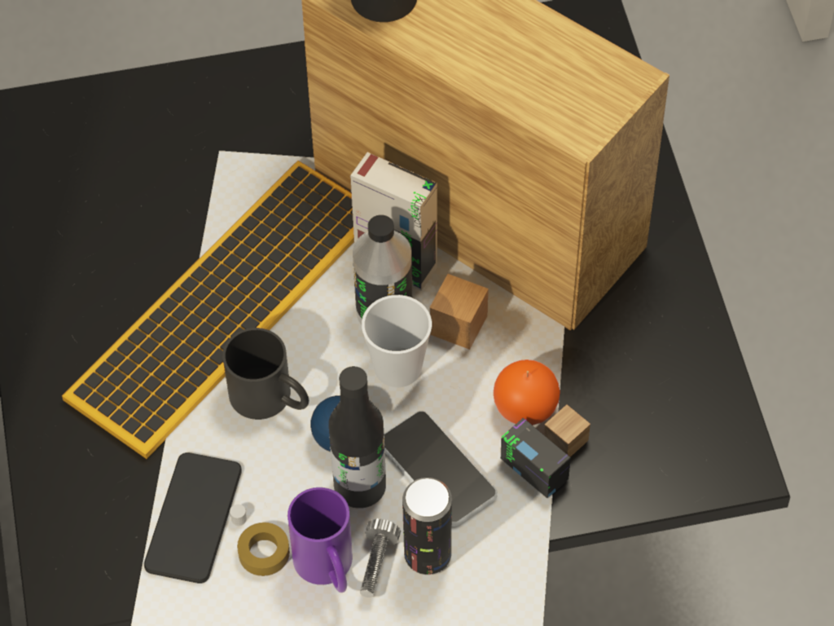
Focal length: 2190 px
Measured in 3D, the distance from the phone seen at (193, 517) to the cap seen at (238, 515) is 0.05 meters.
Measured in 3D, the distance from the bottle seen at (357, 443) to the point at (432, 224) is 0.33 meters.
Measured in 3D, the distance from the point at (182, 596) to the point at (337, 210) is 0.54 meters.
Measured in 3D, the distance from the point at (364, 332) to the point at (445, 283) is 0.14 meters.
